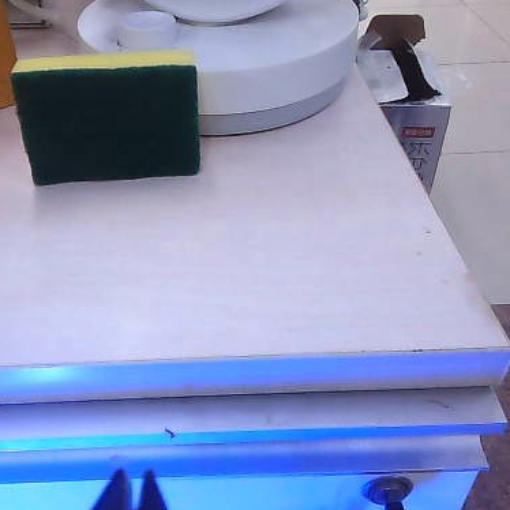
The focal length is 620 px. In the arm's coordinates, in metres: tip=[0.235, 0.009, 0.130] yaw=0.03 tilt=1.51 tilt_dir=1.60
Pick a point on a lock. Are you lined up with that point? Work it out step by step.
Lock: pixel (386, 494)
Where the gripper would land if lowered vertically: below the picture
Error right in the picture ≈ 0.089 m
Error up in the picture ≈ 0.117 m
Picture right, in the arm's axes = (cos(yaw), sin(yaw)) = (cos(0.03), sin(0.03)) = (1.000, 0.030)
Picture up, in the arm's axes = (-sin(yaw), cos(yaw)) = (-0.030, 1.000)
Move = error right · picture right + error up · picture up = 0.089 · (1.000, 0.030) + 0.117 · (-0.030, 1.000) = (0.085, 0.120) m
Target = tip + move = (0.235, 0.009) + (0.085, 0.120) = (0.320, 0.129) m
Length of the move = √(0.085² + 0.120²) = 0.147 m
Lined up (within 0.02 m)? 0.147 ≥ 0.02, so no
